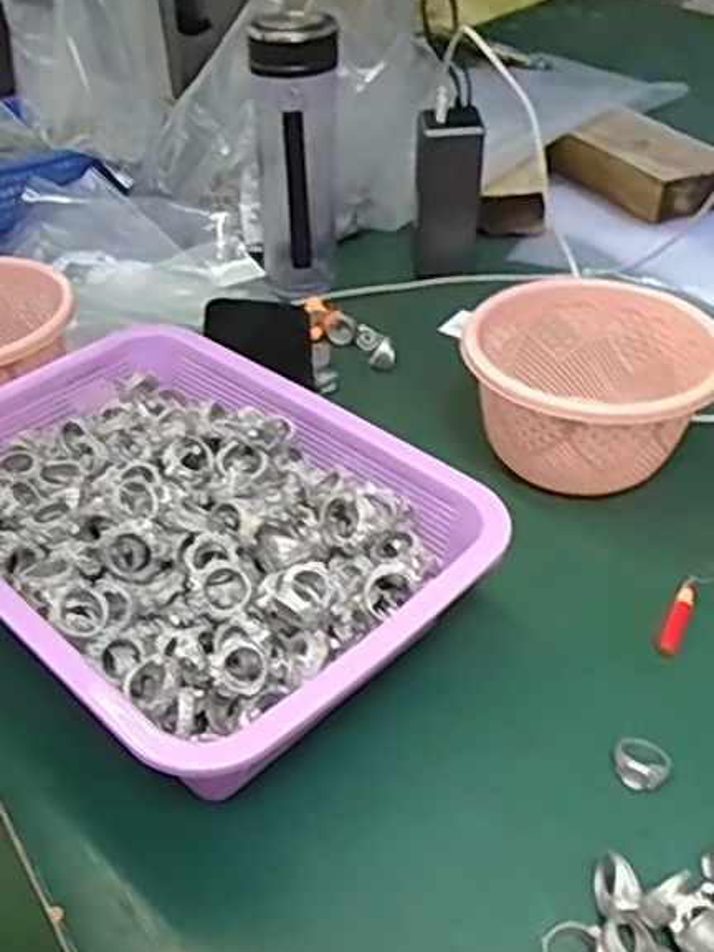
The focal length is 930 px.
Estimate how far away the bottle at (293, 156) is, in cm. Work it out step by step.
Endpoints: (293, 11), (293, 300)
True size ≈ 22.9 cm
Size in the image = 300 - 11 = 289 px
Distance = focal length · true size / size in the image = 930 · 22.9 / 289 = 73.7 cm
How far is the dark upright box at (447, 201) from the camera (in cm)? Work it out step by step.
Endpoints: (455, 103), (450, 275)
True size ≈ 14.2 cm
Size in the image = √((455 - 450)² + (275 - 103)²) = 172 px
Distance = focal length · true size / size in the image = 930 · 14.2 / 172 = 76.8 cm
